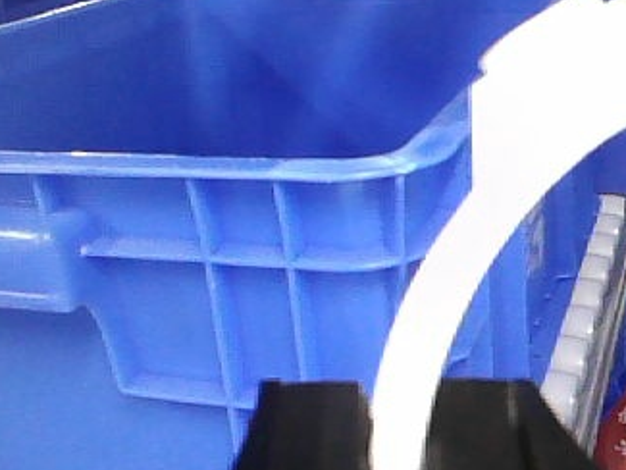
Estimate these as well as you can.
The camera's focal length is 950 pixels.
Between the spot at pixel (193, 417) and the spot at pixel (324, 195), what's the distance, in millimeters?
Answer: roughly 100 millimeters
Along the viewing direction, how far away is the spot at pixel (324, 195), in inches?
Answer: roughly 10.3 inches
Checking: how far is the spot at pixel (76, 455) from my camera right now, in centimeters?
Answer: roughly 34.7 centimeters
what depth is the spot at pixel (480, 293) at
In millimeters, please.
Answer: roughly 335 millimeters
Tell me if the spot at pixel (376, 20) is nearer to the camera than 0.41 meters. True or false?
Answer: false
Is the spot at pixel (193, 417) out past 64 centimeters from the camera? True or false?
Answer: false
